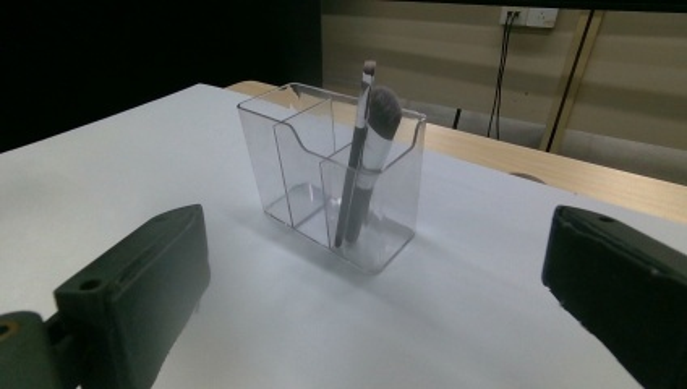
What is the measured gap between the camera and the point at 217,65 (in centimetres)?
103.2

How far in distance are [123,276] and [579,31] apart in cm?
142.4

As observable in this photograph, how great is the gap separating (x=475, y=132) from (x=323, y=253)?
5.851 feet

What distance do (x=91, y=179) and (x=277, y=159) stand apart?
0.854 feet

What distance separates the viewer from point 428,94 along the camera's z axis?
4.972 feet

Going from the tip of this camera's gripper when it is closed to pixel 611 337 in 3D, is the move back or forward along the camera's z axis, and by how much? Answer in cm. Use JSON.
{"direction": "back", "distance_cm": 4.1}

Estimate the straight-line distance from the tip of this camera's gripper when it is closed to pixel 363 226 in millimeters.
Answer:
117

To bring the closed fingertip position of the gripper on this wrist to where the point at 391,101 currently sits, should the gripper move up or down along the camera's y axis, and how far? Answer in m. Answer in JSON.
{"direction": "up", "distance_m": 0.049}

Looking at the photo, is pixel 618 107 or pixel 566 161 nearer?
pixel 566 161

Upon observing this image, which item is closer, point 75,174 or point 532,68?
point 75,174

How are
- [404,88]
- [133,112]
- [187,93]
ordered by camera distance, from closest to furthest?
[133,112] → [187,93] → [404,88]

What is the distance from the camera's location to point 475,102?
1.421 meters

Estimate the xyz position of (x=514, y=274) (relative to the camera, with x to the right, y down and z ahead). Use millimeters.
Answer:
(119, 56, 242)

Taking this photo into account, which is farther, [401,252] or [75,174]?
[75,174]

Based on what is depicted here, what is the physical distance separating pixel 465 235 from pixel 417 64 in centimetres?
134.4

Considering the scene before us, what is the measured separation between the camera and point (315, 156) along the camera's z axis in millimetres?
223

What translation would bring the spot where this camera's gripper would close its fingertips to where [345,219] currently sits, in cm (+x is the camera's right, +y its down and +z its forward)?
(-0.7, 1.1, 12.4)

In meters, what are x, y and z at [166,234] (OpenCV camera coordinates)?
(-0.037, 0.009, 0.073)

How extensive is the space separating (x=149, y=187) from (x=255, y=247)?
16.0 cm

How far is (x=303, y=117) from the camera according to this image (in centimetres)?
25.8

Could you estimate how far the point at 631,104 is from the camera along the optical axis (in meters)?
1.133

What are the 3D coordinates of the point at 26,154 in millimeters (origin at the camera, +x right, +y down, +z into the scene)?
(-397, -48, 438)

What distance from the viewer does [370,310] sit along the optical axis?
227 mm

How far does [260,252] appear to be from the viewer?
27.6 cm

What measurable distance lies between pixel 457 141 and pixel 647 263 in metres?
0.397

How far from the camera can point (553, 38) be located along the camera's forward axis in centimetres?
116.2

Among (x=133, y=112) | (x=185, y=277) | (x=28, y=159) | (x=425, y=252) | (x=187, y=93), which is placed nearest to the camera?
(x=185, y=277)
